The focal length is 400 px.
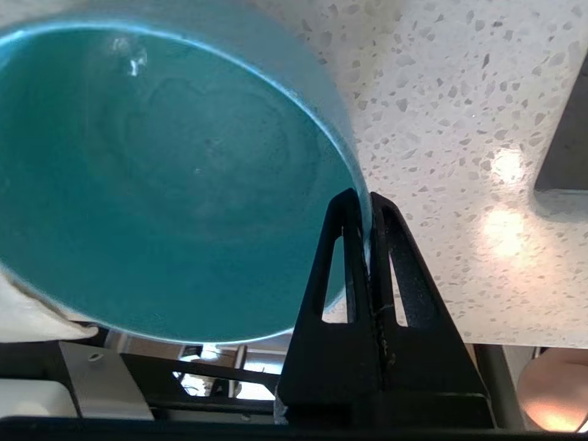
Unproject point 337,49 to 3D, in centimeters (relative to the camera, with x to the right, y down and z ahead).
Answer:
(1.5, -5.8, 13.4)

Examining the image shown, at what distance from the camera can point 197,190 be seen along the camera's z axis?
17.6cm

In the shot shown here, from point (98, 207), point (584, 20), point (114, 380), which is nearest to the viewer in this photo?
point (584, 20)

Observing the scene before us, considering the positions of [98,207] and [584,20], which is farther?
[98,207]

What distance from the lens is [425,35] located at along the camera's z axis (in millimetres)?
127

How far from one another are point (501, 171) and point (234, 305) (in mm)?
120

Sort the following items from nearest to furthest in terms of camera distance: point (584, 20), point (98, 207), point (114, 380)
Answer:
point (584, 20), point (98, 207), point (114, 380)

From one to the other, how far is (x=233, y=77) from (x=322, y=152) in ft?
0.141

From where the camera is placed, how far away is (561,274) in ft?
0.577

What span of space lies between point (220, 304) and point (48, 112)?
9.1 centimetres

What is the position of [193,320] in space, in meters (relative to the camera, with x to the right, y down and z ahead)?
(-0.039, 0.040, 0.161)

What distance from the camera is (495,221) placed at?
163 mm

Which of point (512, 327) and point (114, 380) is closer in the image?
point (512, 327)

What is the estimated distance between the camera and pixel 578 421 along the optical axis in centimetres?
64.5

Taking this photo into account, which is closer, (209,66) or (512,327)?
(209,66)

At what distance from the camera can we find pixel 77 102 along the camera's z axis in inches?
5.64

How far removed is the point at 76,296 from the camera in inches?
6.00

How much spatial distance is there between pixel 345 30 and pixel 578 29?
0.074 m

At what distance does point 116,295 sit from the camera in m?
0.160

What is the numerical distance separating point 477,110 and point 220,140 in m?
0.100

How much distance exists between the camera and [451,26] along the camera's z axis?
0.407 ft

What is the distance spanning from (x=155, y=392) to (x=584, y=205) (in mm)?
293

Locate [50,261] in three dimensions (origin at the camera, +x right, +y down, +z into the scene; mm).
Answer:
(-87, 15, 149)
